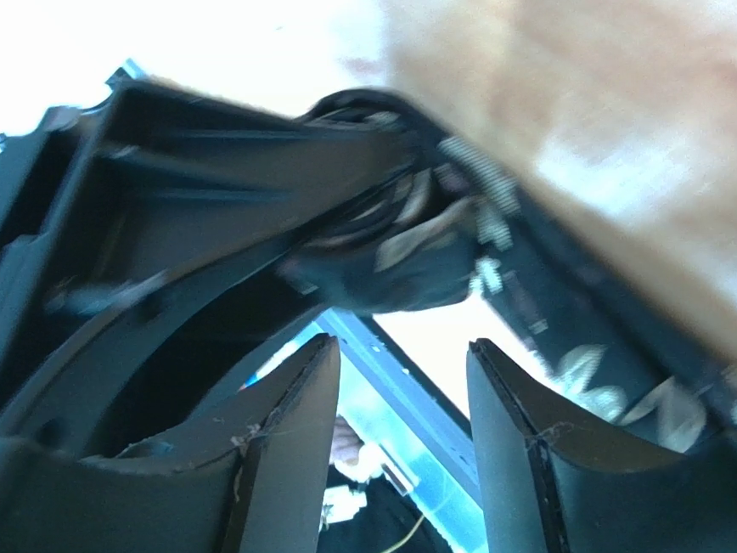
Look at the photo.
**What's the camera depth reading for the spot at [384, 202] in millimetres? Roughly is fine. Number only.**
147

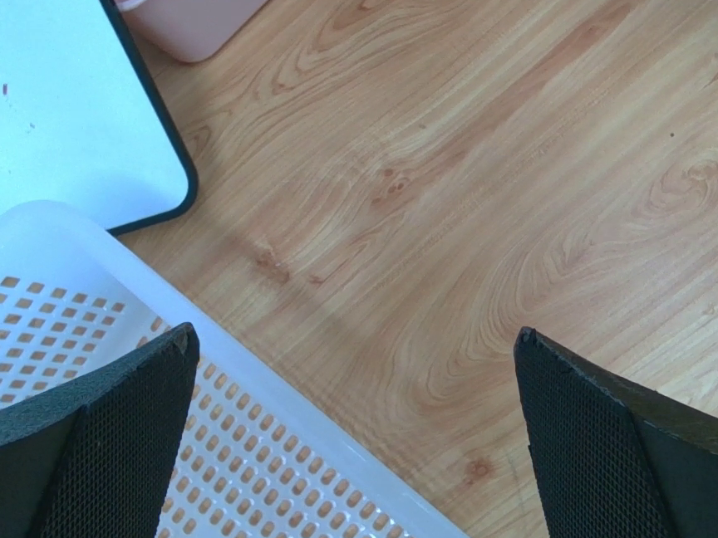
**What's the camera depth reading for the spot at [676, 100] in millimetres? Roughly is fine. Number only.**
296

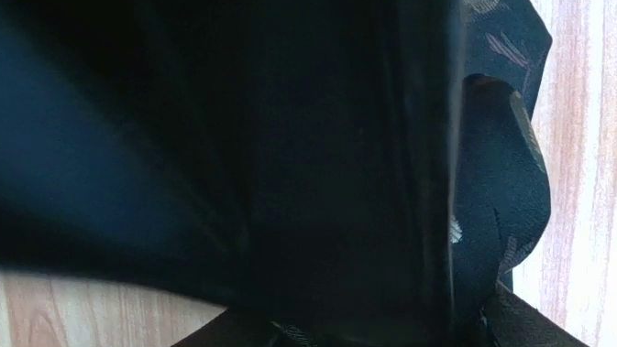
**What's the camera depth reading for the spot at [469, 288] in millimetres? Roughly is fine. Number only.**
104

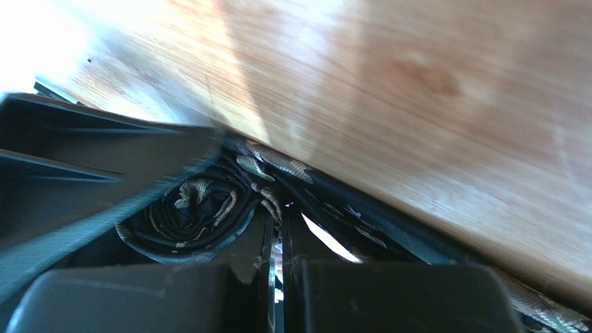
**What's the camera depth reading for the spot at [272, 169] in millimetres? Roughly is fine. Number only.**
119

